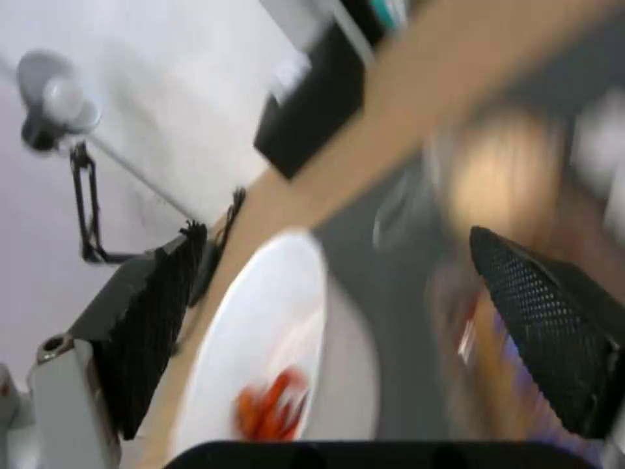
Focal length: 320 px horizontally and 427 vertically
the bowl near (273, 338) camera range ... 39.4 centimeters
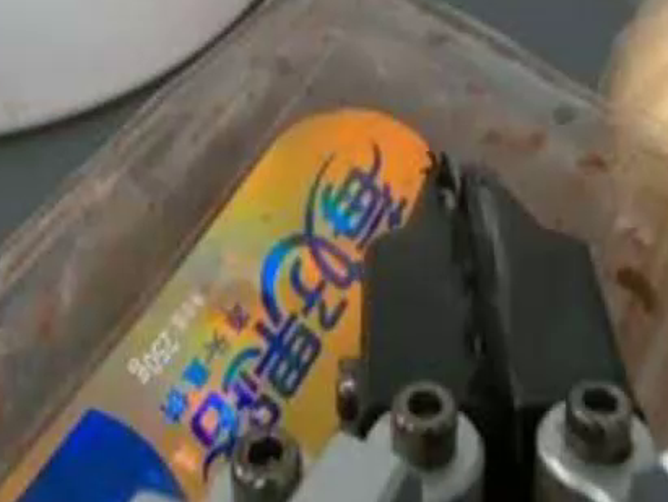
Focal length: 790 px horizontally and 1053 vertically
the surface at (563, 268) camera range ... 11.7 centimeters
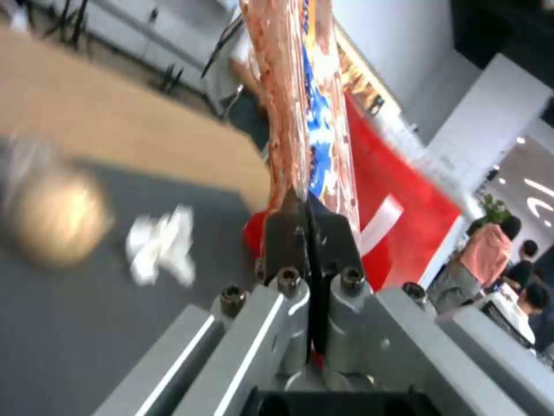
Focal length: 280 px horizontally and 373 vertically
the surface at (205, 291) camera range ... 38.5 centimeters
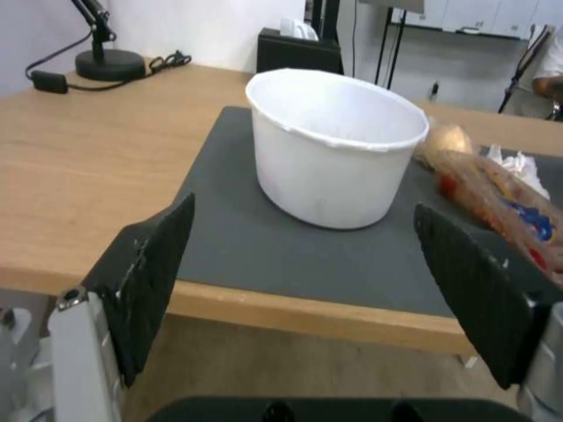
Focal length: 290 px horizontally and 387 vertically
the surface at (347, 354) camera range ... 113.8 centimeters
